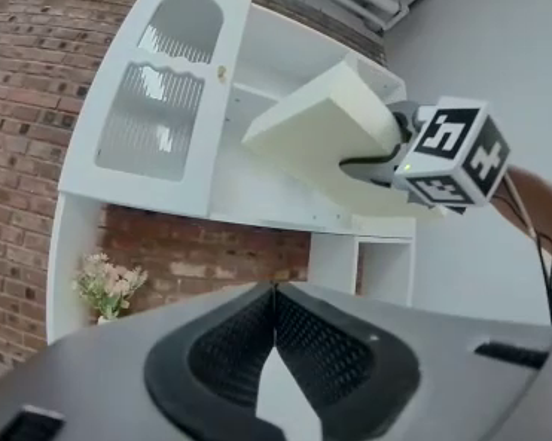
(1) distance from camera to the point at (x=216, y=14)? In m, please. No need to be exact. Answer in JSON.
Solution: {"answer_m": 0.43}
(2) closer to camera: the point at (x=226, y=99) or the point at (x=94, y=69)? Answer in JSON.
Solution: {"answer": "point at (x=226, y=99)"}
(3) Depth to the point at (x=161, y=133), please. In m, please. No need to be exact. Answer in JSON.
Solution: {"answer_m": 0.40}
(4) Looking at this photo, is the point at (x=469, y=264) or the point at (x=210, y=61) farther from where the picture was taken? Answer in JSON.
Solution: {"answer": "point at (x=469, y=264)"}
